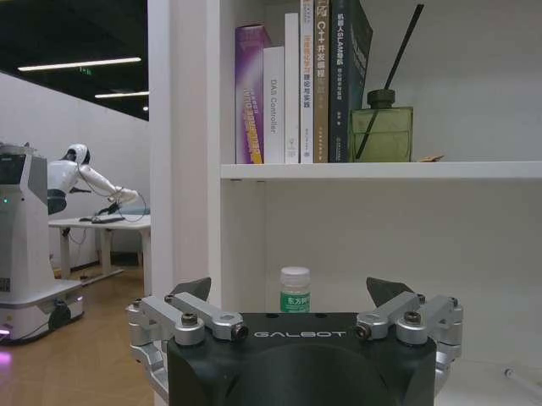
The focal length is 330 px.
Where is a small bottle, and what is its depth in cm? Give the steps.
Position in the image: (294, 290)
Edge pixels: (281, 289), (310, 289)
Size in pixels = 310 − 281 = 29 px
Real size ≈ 3.9 cm
Depth = focal length × real size / size in pixels = 330 × 3.9 / 29 = 44.4 cm
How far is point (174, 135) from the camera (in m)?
0.70
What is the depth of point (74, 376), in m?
1.80
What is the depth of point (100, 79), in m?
5.90
